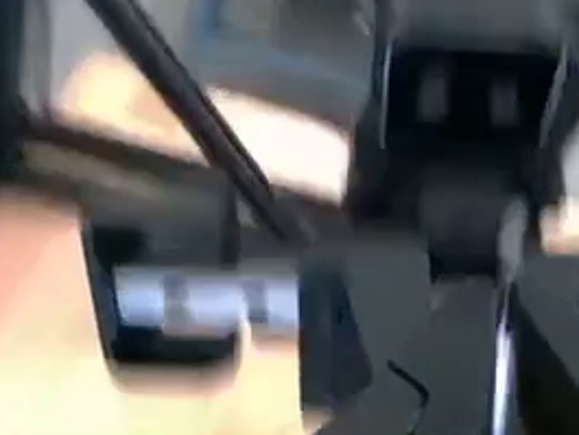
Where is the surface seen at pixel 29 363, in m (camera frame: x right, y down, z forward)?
(-0.146, 0.084, 0.455)

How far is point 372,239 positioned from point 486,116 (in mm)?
44

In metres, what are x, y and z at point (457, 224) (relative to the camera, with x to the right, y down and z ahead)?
(0.044, 0.002, 0.181)

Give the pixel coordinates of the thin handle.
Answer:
[501,372]

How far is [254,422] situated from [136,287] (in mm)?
284

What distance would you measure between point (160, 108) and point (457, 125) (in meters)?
0.458

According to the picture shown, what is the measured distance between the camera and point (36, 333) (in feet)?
1.537

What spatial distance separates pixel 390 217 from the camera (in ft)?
0.632

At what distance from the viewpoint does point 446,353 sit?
0.251 feet

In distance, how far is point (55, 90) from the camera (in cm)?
60.2

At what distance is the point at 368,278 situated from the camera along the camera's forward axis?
16.6 cm

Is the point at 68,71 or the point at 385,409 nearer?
the point at 385,409

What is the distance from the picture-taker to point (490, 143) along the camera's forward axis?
0.611 ft

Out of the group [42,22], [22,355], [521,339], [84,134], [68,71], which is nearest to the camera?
[521,339]

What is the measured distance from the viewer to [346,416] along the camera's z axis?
6.6 cm

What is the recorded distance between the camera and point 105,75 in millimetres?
634

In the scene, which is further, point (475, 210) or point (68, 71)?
point (68, 71)

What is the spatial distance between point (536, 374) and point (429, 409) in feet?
0.087
